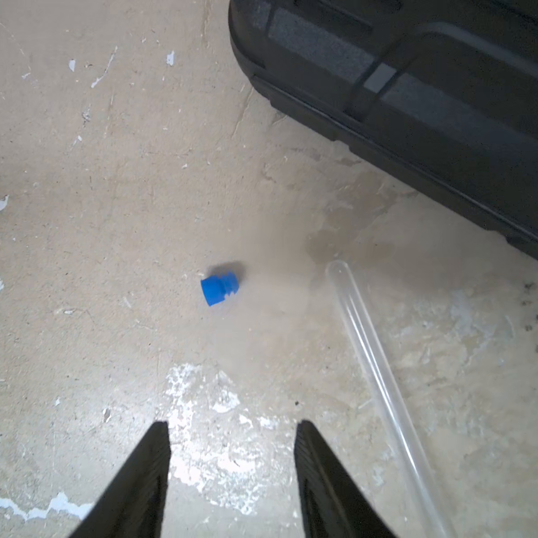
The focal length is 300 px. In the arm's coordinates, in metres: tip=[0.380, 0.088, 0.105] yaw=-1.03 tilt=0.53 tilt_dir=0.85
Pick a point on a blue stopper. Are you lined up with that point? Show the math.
Blue stopper: pixel (221, 284)
Where the gripper would land: (257, 363)
Offset right in the image ≈ -0.020 m
Offset up in the image ≈ 0.045 m
Image right, in the arm's axes = (cos(yaw), sin(yaw)) = (cos(-1.03), sin(-1.03)) = (0.515, -0.857)
Image up, in the arm's axes = (-sin(yaw), cos(yaw)) = (0.857, 0.515)
Move = offset right × image right + offset up × image up = -0.020 × (0.515, -0.857) + 0.045 × (0.857, 0.515) = (0.028, 0.040) m
Target = tip + move = (0.380, 0.088) + (0.028, 0.040) = (0.408, 0.128) m
Distance to move = √(0.028² + 0.040²) = 0.049 m
Lined up (within 0.02 m)? 0.049 ≥ 0.02, so no
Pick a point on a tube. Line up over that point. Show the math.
Tube: pixel (353, 307)
Where the gripper would land: (257, 363)
Offset right in the image ≈ 0.056 m
Offset up in the image ≈ 0.034 m
Image right, in the arm's axes = (cos(yaw), sin(yaw)) = (cos(-1.03), sin(-1.03)) = (0.515, -0.857)
Image up, in the arm's axes = (-sin(yaw), cos(yaw)) = (0.857, 0.515)
Move = offset right × image right + offset up × image up = 0.056 × (0.515, -0.857) + 0.034 × (0.857, 0.515) = (0.058, -0.030) m
Target = tip + move = (0.380, 0.088) + (0.058, -0.030) = (0.438, 0.058) m
Distance to move = √(0.058² + (-0.030)²) = 0.065 m
Already lined up (within 0.02 m)? 0.065 ≥ 0.02, so no
